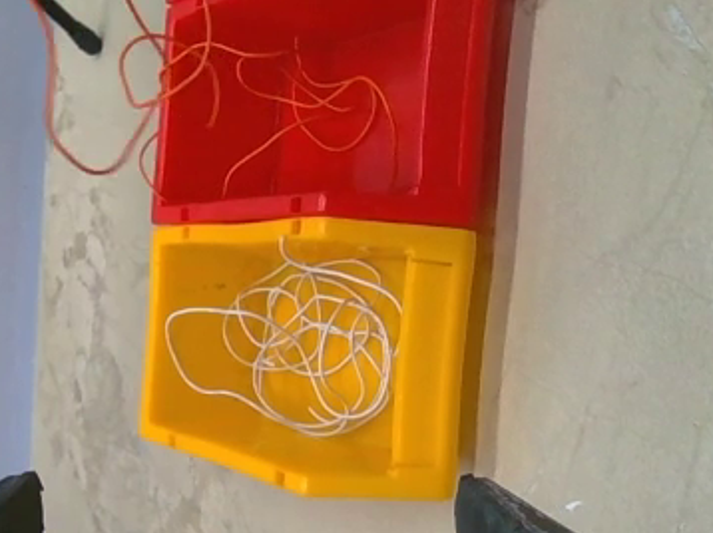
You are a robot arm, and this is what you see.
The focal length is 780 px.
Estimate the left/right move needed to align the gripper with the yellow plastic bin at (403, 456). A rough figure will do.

Right by 2 inches.

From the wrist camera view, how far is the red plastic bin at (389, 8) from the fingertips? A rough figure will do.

About 12 inches.

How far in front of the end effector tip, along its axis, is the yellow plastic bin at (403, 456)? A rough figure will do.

About 5 inches.

